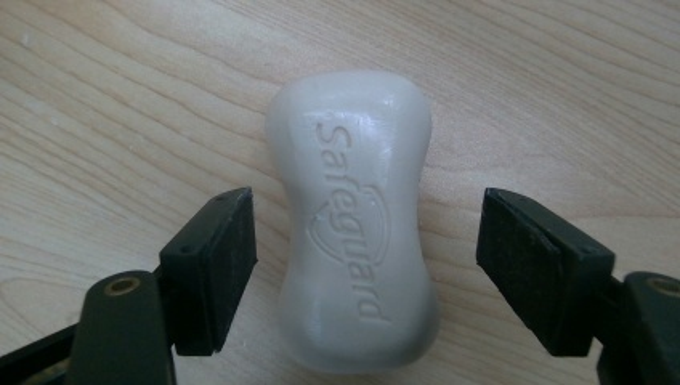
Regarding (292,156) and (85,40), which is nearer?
(292,156)

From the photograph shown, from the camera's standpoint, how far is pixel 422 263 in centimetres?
10.5

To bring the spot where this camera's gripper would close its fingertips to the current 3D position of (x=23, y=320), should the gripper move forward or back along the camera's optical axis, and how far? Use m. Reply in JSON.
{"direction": "forward", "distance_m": 0.019}

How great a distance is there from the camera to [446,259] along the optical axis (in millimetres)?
127

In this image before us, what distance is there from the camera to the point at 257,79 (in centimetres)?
12.7

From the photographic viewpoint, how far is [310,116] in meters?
0.097

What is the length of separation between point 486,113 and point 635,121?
0.053m

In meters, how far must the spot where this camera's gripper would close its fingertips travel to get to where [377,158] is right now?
0.024

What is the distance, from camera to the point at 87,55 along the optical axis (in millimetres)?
128

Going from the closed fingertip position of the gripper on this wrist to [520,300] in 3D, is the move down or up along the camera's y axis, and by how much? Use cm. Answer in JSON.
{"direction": "down", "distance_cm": 1.7}

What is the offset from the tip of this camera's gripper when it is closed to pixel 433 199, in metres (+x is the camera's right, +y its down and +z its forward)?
(0.026, -0.006, 0.014)

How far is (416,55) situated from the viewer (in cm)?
12.5

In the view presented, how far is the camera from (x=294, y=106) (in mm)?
98

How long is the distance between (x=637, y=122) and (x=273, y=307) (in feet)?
0.485

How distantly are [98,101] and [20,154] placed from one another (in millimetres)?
36

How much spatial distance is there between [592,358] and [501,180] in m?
0.070

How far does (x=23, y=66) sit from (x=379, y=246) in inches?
5.76

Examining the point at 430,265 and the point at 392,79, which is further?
the point at 430,265

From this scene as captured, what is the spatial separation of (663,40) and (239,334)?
186mm

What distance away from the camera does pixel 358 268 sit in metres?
0.097

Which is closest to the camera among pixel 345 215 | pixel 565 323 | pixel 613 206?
pixel 565 323

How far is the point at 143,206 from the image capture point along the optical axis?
0.129 m

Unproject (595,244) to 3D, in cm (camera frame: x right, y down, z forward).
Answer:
(5.1, 1.0, 6.9)

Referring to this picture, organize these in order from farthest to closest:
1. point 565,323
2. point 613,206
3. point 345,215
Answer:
point 613,206 → point 345,215 → point 565,323

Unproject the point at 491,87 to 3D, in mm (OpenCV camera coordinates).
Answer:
(55, -38, 125)

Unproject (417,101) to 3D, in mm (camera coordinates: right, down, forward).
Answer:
(23, -27, 101)

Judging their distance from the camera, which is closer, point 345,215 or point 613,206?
point 345,215
